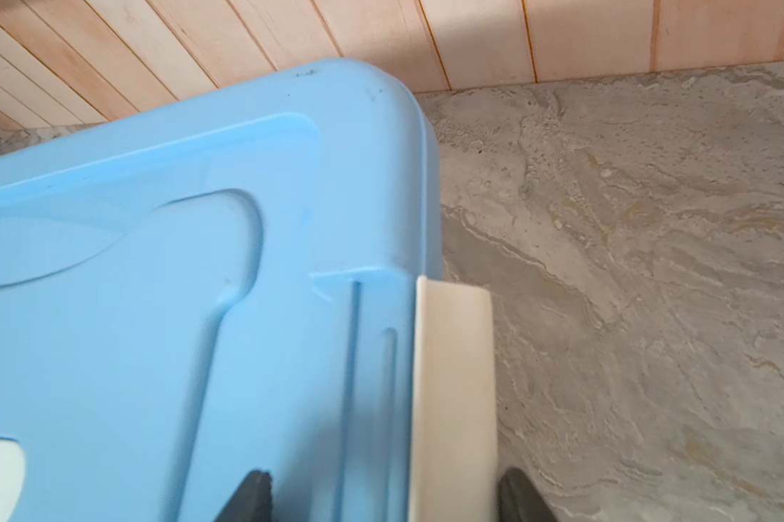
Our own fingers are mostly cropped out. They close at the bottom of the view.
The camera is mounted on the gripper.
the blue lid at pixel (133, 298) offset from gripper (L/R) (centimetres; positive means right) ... -7
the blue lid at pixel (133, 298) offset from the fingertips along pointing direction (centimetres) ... 5
